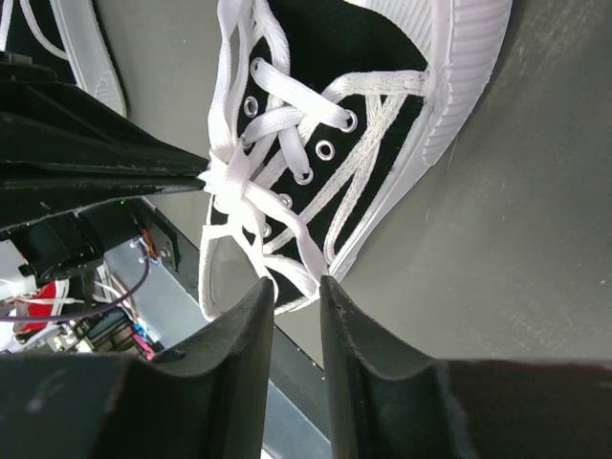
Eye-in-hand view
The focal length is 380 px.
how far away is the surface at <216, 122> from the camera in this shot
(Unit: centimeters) 14.8 cm
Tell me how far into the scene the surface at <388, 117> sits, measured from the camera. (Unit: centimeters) 13.4 cm
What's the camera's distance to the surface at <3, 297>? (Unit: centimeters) 40.2 cm
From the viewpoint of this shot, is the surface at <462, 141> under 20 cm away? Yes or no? yes
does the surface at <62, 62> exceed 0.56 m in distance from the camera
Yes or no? no
